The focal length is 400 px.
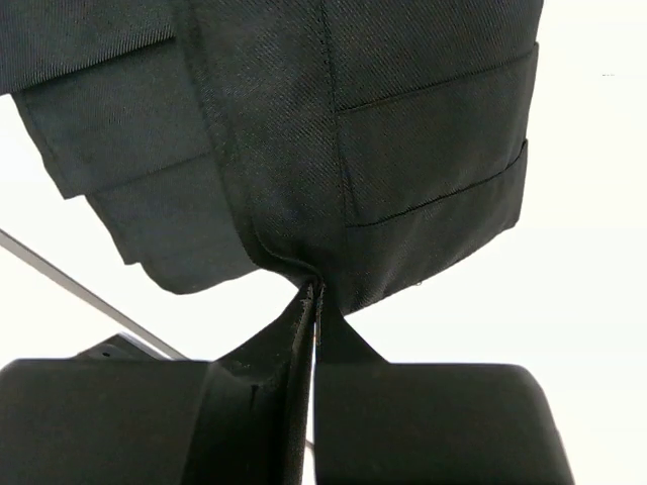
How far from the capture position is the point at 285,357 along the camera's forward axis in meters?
0.079

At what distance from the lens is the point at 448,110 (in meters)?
0.140

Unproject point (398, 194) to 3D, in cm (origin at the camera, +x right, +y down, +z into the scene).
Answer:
(2.5, -1.7, 14.7)

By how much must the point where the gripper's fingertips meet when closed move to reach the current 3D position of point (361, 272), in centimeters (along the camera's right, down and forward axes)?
(1.7, -0.6, 0.7)

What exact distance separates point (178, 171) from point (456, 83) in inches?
5.39

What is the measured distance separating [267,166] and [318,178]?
18mm

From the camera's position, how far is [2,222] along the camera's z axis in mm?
247

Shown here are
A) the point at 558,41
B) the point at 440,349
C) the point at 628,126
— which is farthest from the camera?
the point at 440,349

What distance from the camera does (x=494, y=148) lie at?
0.159m

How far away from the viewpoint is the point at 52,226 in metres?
0.249

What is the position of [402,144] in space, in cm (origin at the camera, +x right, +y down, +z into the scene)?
(2.5, -3.3, 13.9)

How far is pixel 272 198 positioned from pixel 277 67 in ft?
0.140

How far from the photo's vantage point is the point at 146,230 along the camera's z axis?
0.223 m

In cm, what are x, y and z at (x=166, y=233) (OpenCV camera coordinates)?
(-9.4, -0.3, 22.3)

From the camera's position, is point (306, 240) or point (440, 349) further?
point (440, 349)

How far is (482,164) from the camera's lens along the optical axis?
0.160 metres

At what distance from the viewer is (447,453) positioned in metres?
0.029

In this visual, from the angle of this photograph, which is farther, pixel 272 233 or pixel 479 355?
pixel 479 355

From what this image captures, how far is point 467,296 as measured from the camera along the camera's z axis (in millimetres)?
287

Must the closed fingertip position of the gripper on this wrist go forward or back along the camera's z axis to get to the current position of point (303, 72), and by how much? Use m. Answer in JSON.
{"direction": "back", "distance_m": 0.031}

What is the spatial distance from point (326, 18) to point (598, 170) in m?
0.189

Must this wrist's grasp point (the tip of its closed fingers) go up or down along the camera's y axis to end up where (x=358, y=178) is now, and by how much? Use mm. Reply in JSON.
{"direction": "up", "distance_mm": 40}

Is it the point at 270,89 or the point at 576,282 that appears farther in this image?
the point at 576,282

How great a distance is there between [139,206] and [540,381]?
356 millimetres

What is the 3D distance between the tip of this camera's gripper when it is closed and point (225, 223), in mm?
91

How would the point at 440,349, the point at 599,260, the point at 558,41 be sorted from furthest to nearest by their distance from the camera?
the point at 440,349
the point at 599,260
the point at 558,41

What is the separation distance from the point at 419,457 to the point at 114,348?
0.348 meters
